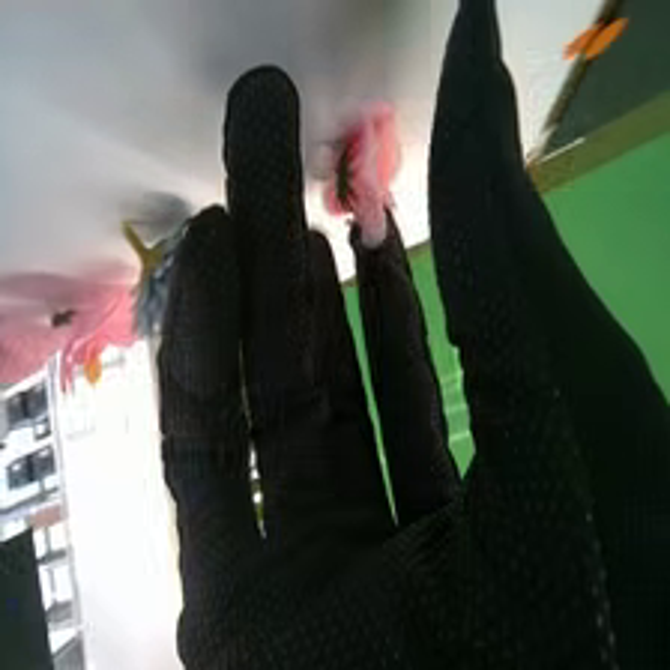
Operator: How much greater is the camera distance to pixel column 366, row 118 than to pixel column 112, row 43? Reply in plain English.
Robot: About 2.0 inches further away.
Operator: Who is nearer to the camera, pixel column 82, row 366 or pixel column 22, row 572? Reply in plain English.
Robot: Going with pixel column 82, row 366.
Operator: How far away from the viewer does pixel column 216, row 67 sit? Reply in plain English.
Robot: It's roughly 3.6 inches from the lens.
